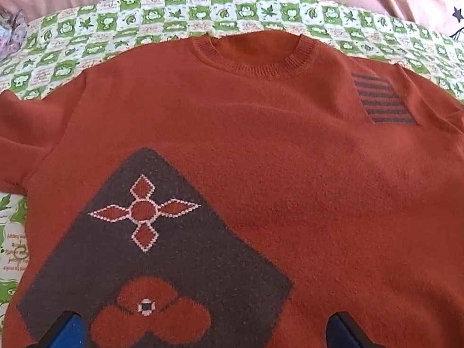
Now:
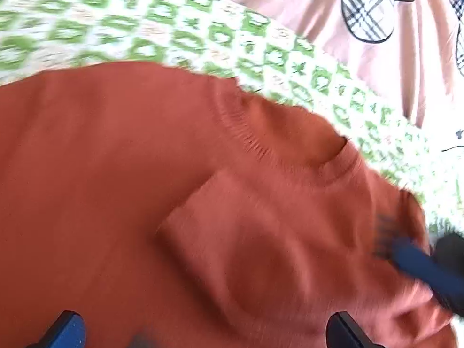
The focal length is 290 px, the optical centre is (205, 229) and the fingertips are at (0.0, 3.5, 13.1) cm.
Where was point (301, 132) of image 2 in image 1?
[264, 44]
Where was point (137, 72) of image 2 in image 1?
[139, 51]
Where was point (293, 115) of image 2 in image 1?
[254, 36]
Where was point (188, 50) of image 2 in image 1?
[176, 30]
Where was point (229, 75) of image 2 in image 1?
[205, 33]
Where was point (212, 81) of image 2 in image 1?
[191, 40]
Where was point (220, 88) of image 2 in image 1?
[197, 41]
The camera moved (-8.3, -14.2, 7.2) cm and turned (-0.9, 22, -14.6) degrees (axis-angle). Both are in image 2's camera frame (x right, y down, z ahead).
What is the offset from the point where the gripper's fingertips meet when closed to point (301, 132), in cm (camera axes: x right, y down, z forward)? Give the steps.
Match in image 1: (264, 44)
Lens distortion: too large to triangulate
Depth ~ 26.2 cm
Right of the camera ~ 9.5 cm
Down from the camera ~ -9.5 cm
From the fingertips = (right, down, depth) - fingertips = (9.5, -9.5, 26.2) - (0.0, 3.5, 13.1) = (9.5, -13.0, 13.1) cm
Is that point where the fingertips would close? no
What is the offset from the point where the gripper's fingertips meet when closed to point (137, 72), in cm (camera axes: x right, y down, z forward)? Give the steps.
Match in image 1: (139, 51)
Lens distortion: too large to triangulate
Depth ~ 20.9 cm
Right of the camera ~ -5.6 cm
Down from the camera ~ -12.9 cm
From the fingertips = (right, down, depth) - fingertips = (-5.6, -12.9, 20.9) - (0.0, 3.5, 13.1) = (-5.6, -16.4, 7.8) cm
Is that point where the fingertips would close? no
